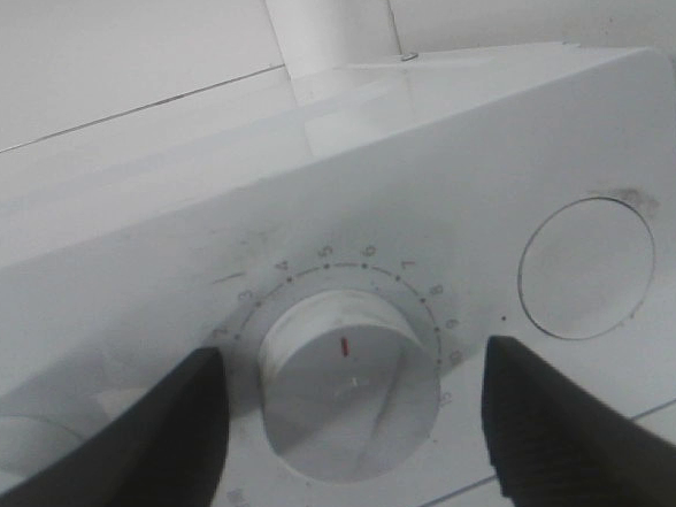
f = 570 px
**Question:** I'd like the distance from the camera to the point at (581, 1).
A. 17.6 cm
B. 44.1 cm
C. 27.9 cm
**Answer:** A

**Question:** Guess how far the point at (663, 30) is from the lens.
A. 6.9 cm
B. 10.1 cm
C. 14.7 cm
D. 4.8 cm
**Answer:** C

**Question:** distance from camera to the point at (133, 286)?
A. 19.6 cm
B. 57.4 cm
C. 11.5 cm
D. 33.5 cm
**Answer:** C

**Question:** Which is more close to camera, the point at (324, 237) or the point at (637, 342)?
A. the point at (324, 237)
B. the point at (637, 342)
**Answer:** A

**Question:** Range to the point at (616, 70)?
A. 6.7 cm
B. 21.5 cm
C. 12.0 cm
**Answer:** C

